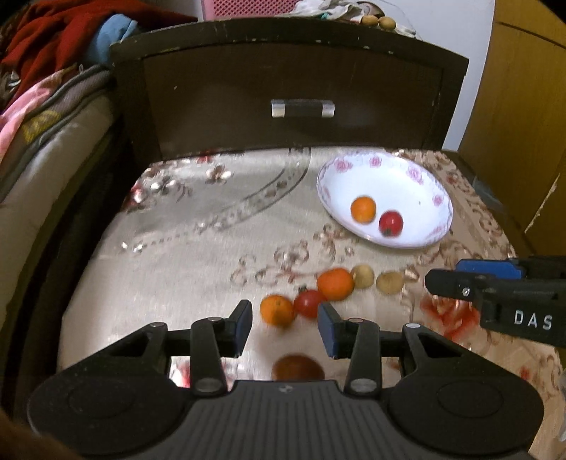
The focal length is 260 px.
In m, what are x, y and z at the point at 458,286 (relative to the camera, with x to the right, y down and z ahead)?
(0.103, 0.024, 0.130)

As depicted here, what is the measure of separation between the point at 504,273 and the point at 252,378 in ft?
0.685

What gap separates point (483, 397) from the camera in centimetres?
4.2

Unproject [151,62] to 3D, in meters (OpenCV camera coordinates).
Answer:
(-0.177, -0.242, 0.252)

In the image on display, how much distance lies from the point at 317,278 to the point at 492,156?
0.832 m

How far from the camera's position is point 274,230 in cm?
30.0

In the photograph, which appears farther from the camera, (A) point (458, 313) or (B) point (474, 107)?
(B) point (474, 107)

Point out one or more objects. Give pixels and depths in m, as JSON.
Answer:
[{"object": "white floral bowl", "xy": [417, 170], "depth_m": 0.331}, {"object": "reddish fruit", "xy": [298, 368], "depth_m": 0.188}, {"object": "red tomato", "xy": [390, 222], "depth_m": 0.270}]

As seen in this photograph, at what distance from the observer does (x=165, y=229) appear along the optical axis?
29.3 centimetres

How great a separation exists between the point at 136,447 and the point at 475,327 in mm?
298

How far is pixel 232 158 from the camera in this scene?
37.3 centimetres

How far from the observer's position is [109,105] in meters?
0.288

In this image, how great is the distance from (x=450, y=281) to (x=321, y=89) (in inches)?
11.91

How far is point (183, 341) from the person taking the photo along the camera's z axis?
0.087 m

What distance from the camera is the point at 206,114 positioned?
1.077 feet

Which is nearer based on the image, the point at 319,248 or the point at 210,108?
the point at 319,248

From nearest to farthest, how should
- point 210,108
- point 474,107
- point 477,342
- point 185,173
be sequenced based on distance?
point 477,342
point 210,108
point 185,173
point 474,107

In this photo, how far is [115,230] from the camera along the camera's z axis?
279 millimetres
